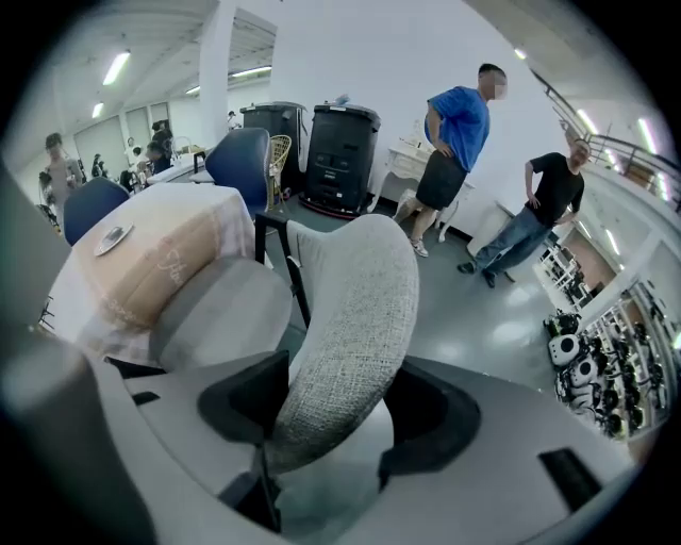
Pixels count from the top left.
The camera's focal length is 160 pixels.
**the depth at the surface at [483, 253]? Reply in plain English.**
The surface at [483, 253] sits about 1.37 meters away.

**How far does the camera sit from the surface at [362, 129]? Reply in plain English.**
1.02 meters or so.

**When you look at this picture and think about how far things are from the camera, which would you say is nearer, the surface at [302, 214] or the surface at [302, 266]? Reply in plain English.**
The closer one is the surface at [302, 266].

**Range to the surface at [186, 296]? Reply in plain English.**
The surface at [186, 296] sits about 0.37 meters away.

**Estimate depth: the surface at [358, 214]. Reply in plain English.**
I'd estimate 1.60 meters.

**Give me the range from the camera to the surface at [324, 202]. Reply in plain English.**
Maybe 1.57 meters.

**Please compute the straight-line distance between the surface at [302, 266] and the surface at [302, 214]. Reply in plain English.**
The distance is about 1.35 meters.

